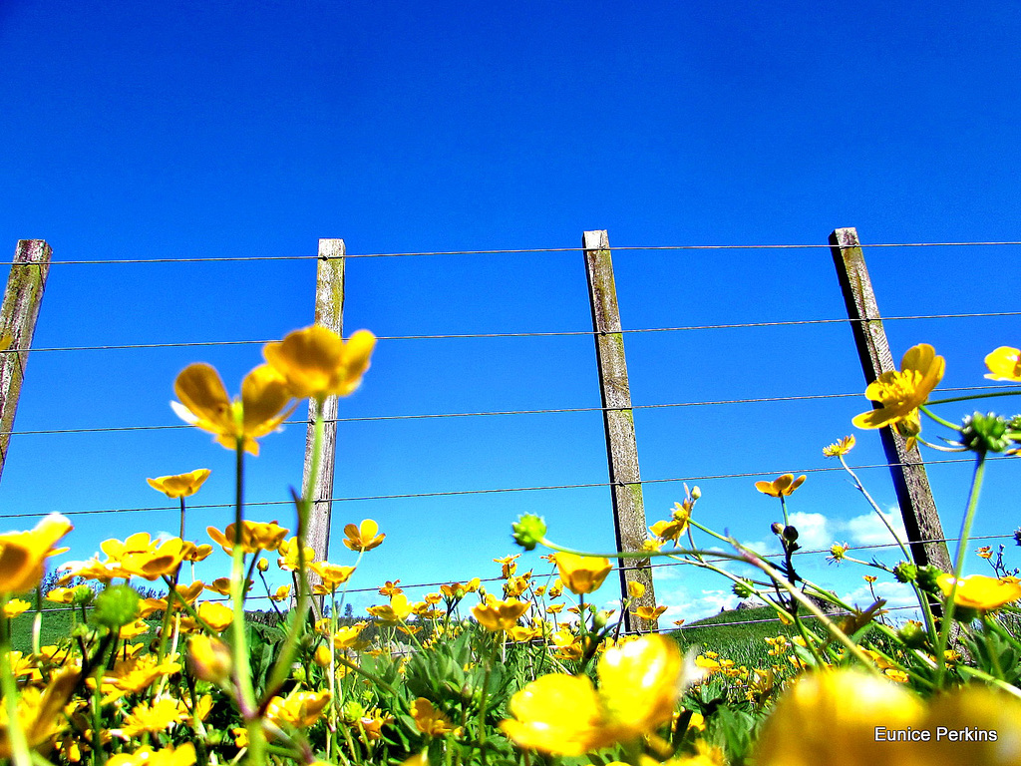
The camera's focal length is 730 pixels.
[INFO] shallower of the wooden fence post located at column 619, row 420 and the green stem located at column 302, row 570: The green stem.
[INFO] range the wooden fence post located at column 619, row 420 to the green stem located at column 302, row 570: 57.8 in.
